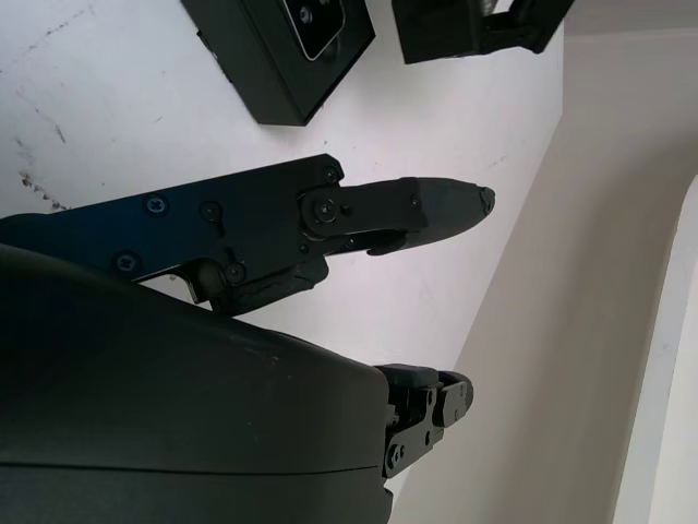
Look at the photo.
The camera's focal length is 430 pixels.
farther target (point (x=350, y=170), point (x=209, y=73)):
Point (x=350, y=170).
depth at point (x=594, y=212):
114 centimeters.
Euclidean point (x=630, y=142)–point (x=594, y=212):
24 centimeters.
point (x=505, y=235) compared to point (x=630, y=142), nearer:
Point (x=505, y=235).
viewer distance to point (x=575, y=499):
83 centimeters.
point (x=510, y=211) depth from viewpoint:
84 centimeters.
